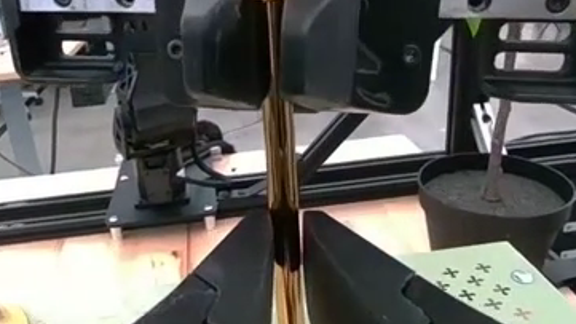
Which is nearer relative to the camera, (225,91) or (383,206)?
(225,91)

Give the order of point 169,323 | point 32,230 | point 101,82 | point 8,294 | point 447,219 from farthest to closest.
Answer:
point 32,230
point 8,294
point 447,219
point 101,82
point 169,323

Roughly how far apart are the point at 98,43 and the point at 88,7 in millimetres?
17

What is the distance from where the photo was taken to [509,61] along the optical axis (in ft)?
0.555

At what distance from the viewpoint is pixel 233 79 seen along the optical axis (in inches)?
3.97

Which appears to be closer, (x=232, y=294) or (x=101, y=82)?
(x=232, y=294)

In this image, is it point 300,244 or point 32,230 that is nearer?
point 300,244

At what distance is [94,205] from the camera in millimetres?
623

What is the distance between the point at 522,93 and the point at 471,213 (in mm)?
273

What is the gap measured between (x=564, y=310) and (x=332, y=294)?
184 mm

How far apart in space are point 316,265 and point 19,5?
0.131 metres

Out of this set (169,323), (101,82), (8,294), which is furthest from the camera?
(8,294)

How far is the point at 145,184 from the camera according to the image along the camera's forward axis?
58.4 centimetres

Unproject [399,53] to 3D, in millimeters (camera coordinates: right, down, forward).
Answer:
(31, -30, 146)

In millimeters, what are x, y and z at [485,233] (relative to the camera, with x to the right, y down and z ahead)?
(152, 55, 417)

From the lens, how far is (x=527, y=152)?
689 millimetres

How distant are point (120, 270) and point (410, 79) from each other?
44.3 cm

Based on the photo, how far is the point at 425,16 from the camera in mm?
143

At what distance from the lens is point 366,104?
0.481 feet

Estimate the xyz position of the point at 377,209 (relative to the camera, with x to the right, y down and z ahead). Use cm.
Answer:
(10.1, 5.5, 61.1)

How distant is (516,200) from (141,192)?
39.4 cm

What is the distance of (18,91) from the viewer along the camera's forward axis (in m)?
2.058

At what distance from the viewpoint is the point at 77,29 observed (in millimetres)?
169
